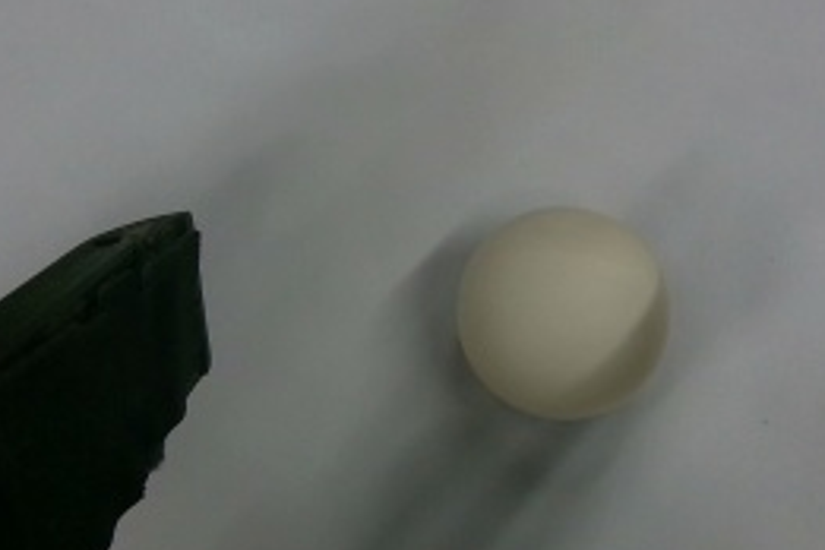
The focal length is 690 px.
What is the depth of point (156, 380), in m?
0.077
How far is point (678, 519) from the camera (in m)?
0.139
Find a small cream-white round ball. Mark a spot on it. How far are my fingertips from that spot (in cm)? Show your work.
Where the fingertips would meet: pixel (535, 260), depth ≈ 11.4 cm
Small cream-white round ball: pixel (564, 311), depth ≈ 11.6 cm
Ahead = object depth - fingertip depth = 11.6 - 11.4 = 0.2 cm
Right of the fingertips ≈ 0.5 cm
Down from the fingertips ≈ 0.9 cm
Distance = sqrt(ahead^2 + right^2 + down^2) = sqrt(0.2^2 + 0.5^2 + 0.9^2) = 1.0 cm
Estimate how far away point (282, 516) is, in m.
0.136
